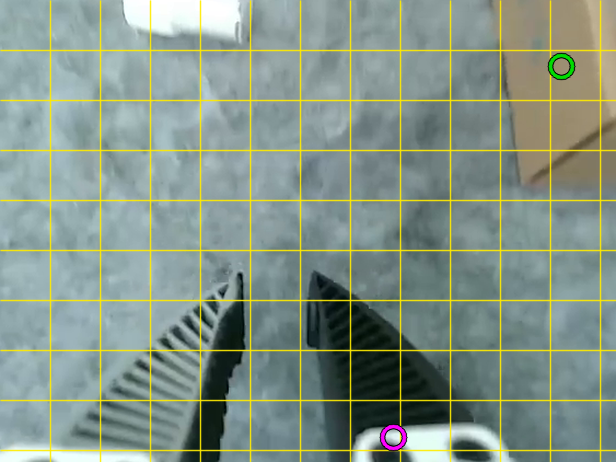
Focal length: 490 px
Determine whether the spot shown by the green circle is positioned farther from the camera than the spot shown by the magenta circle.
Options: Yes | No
Yes

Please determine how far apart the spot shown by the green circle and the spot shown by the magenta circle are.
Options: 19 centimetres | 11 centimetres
11 centimetres

